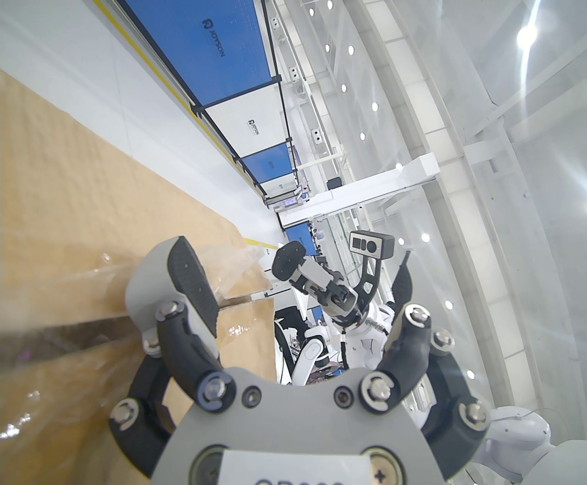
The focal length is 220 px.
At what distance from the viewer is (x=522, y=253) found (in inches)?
249.58

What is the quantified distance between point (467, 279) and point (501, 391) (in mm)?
3818

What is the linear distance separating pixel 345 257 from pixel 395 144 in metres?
5.006

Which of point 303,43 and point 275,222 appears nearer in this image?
point 275,222

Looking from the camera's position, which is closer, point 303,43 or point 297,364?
point 297,364

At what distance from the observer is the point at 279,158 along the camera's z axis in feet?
14.194

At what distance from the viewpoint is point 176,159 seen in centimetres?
187.2

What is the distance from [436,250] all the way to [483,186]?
267.8 centimetres

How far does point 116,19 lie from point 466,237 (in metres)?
8.710

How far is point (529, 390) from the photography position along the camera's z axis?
19.812ft

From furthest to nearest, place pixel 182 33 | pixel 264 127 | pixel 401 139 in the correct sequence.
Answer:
pixel 401 139 → pixel 264 127 → pixel 182 33

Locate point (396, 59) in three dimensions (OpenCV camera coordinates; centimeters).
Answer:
(321.6, -613.6, 699.5)

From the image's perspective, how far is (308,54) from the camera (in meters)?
8.551

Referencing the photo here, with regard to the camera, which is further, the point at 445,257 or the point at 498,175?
the point at 445,257

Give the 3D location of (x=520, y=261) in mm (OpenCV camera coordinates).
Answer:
(6849, 604, 6392)

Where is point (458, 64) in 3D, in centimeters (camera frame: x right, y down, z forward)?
(494.4, -554.7, 631.6)

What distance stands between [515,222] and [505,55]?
15.723 ft

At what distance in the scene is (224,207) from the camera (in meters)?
2.799

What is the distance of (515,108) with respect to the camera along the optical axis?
5.527 m

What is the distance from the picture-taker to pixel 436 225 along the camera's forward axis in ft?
26.939

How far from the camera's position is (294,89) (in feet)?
27.808

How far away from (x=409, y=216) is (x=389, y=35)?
645.9 centimetres

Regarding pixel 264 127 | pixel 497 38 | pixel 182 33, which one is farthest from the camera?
pixel 497 38
